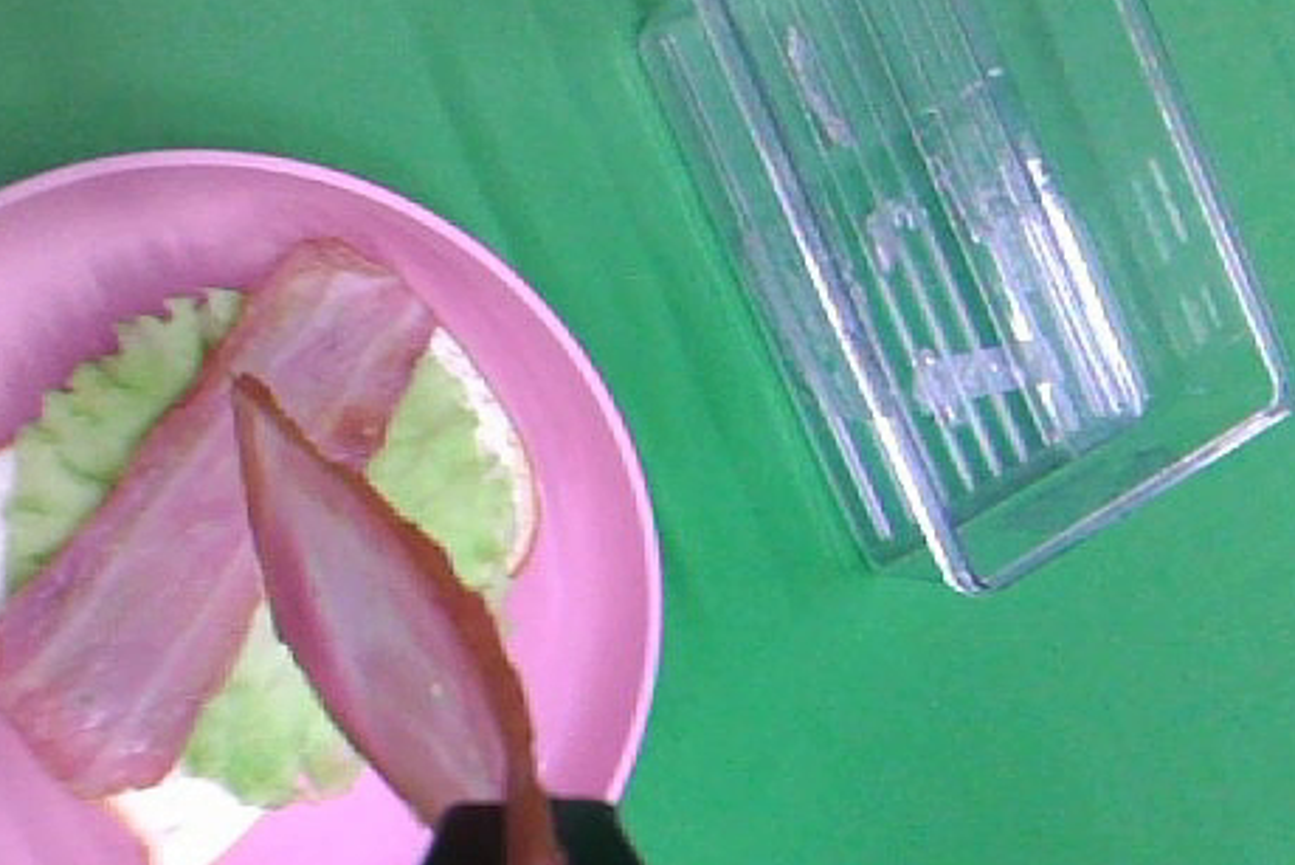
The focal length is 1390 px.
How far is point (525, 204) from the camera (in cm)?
38.1
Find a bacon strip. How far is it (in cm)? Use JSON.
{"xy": [108, 652], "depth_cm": 30.3}
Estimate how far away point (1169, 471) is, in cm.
39.5
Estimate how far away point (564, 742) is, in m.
0.358
